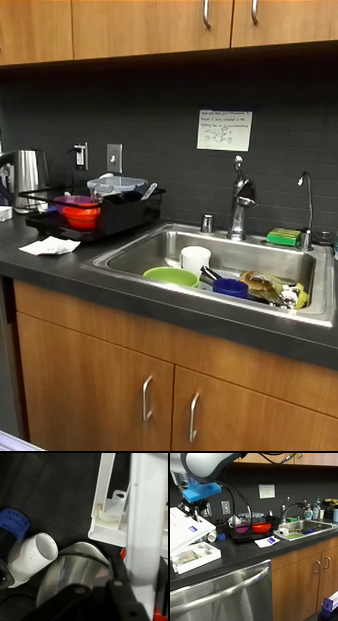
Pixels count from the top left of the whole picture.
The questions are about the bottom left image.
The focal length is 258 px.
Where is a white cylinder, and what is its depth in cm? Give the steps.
Location: (35, 558)
Endpoints: (19, 549), (37, 572)
Apparent size = sqrt((37 - 19)^2 + (572 - 549)^2) = 29 px
True size ≈ 5.3 cm
Distance = focal length * true size / apparent size = 258 * 5.3 / 29 = 47.2 cm
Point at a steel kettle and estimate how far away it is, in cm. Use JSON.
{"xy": [76, 569], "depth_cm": 46.5}
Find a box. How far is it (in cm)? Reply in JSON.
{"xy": [108, 536], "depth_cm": 40.2}
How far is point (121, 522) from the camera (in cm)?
38.1
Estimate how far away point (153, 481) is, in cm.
12.5
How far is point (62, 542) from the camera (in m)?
0.49
